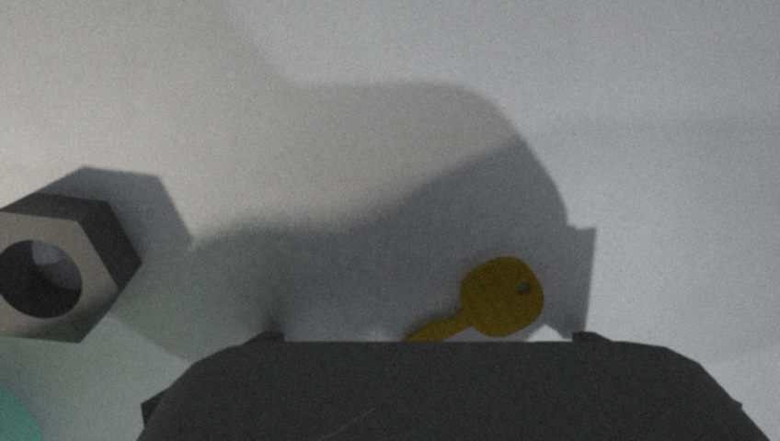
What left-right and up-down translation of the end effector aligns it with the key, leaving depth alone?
right by 1.7 centimeters, then up by 1.2 centimeters
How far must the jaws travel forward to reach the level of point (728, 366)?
0.5 centimeters
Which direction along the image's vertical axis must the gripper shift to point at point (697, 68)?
up
